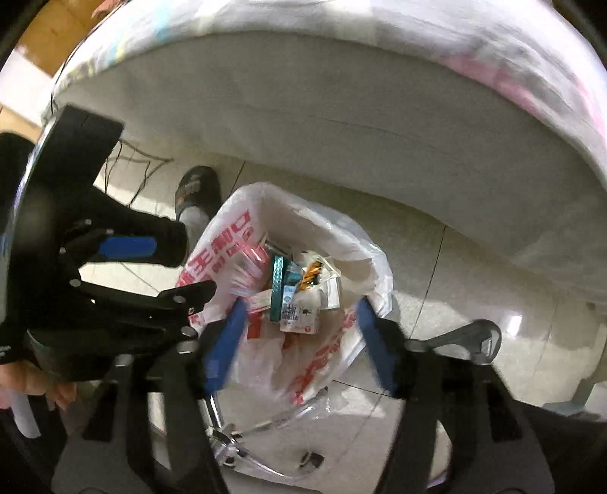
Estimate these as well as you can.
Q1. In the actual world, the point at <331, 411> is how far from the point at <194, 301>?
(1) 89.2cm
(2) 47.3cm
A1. 2

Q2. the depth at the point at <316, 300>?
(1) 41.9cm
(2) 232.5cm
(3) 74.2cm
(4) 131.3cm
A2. 1

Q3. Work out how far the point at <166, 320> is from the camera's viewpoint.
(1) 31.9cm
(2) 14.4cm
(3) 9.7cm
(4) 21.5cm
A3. 3

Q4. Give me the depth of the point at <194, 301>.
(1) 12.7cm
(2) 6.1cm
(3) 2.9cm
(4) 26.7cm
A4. 1

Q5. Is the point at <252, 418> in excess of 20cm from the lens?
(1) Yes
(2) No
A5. 1

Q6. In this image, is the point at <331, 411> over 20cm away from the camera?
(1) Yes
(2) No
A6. 1

